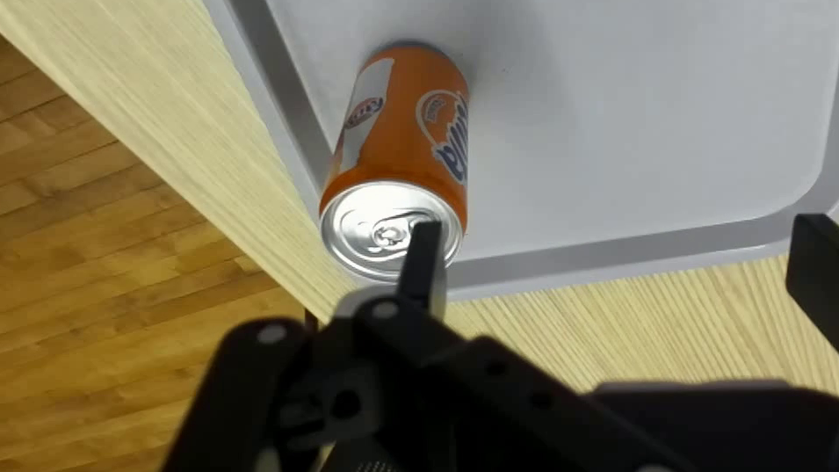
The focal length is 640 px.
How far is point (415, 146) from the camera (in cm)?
24.4
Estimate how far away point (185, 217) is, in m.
1.343
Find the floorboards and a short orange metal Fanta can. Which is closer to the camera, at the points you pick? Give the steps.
Floorboards: at (87, 232), depth ~ 135.7 cm
Short orange metal Fanta can: at (403, 134), depth ~ 24.6 cm
Comparison: 24.6 < 135.7
Closer: short orange metal Fanta can
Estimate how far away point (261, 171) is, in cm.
35.7
